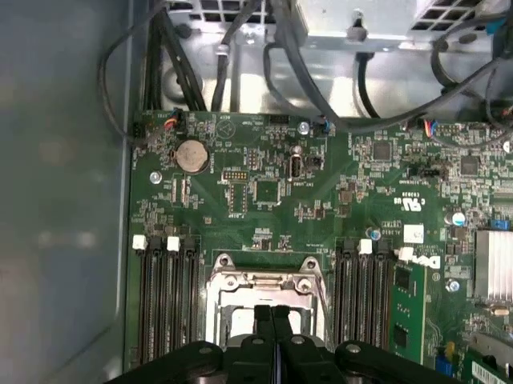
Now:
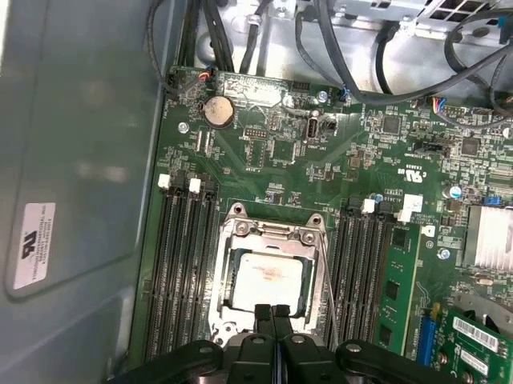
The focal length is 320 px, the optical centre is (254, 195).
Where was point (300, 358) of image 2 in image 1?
on the gripper
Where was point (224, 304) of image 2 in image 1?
hidden
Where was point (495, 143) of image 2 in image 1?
[496, 159]
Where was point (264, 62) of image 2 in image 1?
[237, 94]
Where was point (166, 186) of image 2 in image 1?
[141, 247]
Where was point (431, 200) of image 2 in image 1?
[433, 228]
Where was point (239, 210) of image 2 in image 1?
[225, 260]
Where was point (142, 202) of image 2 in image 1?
[118, 264]
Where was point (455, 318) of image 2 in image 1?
[474, 363]
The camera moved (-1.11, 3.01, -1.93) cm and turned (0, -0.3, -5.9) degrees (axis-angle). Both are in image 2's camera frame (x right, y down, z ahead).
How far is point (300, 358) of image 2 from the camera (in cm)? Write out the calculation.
In image 1: it moves with the camera, so can't triangulate
Depth by eye ≈ 9.9 cm
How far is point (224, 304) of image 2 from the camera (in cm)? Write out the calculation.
In image 1: hidden, so can't triangulate
Depth by eye ≈ 22.0 cm
